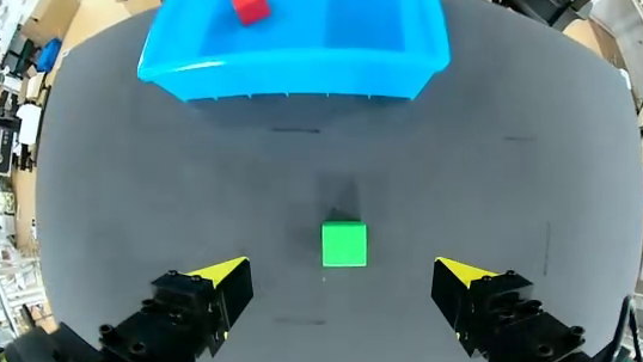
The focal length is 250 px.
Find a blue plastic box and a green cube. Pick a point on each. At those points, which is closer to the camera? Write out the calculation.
Blue plastic box: at (355, 25), depth ≈ 20.8 cm
Green cube: at (344, 238), depth ≈ 16.2 cm
Compare the depths: 16.2 < 20.8
Closer: green cube
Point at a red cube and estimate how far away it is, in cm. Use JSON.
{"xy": [249, 1], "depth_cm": 17.6}
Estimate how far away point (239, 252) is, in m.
0.18
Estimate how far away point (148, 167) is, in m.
0.18
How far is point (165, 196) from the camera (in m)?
0.18
